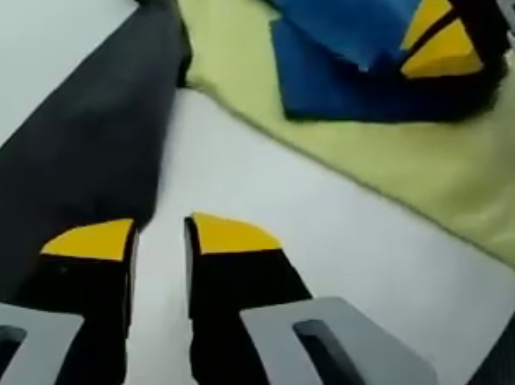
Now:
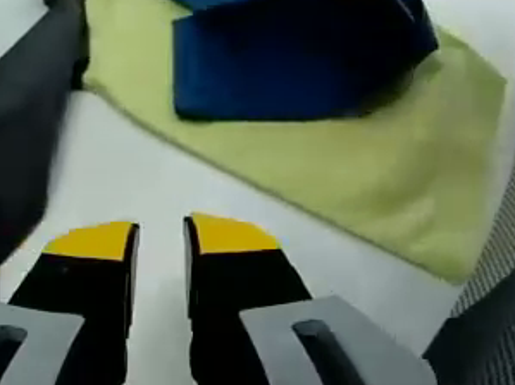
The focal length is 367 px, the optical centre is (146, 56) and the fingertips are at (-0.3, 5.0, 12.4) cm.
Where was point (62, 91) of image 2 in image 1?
[169, 89]
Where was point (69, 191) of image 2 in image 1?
[181, 189]
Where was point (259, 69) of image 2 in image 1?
[358, 72]
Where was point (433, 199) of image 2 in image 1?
[507, 199]
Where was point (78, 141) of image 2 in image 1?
[187, 139]
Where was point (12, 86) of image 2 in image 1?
[113, 82]
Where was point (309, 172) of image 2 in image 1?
[403, 172]
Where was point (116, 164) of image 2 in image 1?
[227, 162]
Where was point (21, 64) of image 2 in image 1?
[120, 60]
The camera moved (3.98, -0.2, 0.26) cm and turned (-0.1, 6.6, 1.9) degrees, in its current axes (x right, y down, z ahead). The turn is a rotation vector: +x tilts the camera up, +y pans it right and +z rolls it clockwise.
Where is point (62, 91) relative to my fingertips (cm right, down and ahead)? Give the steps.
In image 1: (169, 89)
Lens distortion: small
Corrected for the turn = (169, 89) rotated by (0.1, -6.6, -1.9) degrees = (128, 88)
Parallax in x = 128 - 62 = 66 px
Pixels from centre = 128 - 146 = -18 px
Depth = (focal length * move right - pixels from centre * move ahead) / parallax = (367 * 3.98 - (-18) * 0.26) / 66 = (1460.66 - (-4.68)) / 66 = 1465.34 / 66 = 22.2 cm
Right of the camera ≈ -5.2 cm
Down from the camera ≈ 2.2 cm
Offset = (right, down, depth) - fingertips = (-5.2, 2.2, 22.2) - (-0.3, 5.0, 12.4) = (-4.9, -2.8, 9.8) cm
If I closed now, would that point be between the fingertips? no
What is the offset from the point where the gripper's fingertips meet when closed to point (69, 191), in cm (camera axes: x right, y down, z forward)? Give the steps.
In image 1: (181, 189)
Lens distortion: too large to triangulate
Depth by eye ≈ 18.4 cm
Right of the camera ≈ -4.1 cm
Down from the camera ≈ 7.2 cm
Offset = (right, down, depth) - fingertips = (-4.1, 7.2, 18.4) - (-0.3, 5.0, 12.4) = (-3.8, 2.2, 6.0) cm
If I closed now, would that point be between the fingertips? no
